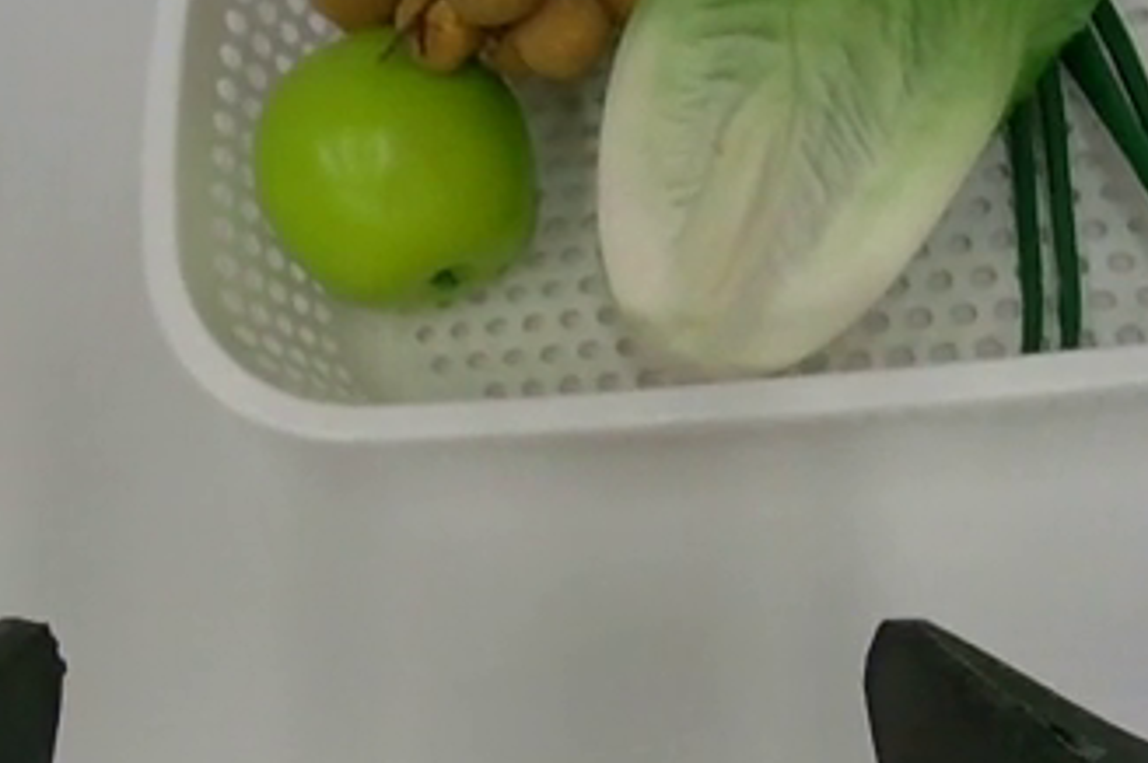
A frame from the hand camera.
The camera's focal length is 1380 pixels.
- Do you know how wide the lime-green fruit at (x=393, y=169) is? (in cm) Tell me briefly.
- In reality, the lime-green fruit at (x=393, y=169) is 7.8 cm wide.
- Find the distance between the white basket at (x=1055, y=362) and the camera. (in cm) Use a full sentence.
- The camera is separated from the white basket at (x=1055, y=362) by 28.5 cm.
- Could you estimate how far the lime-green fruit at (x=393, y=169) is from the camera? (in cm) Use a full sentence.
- The lime-green fruit at (x=393, y=169) lies at roughly 37.0 cm from the camera.
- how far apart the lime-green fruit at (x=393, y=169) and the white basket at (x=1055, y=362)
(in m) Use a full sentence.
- The white basket at (x=1055, y=362) lies at a distance from the lime-green fruit at (x=393, y=169) of about 0.177 m.
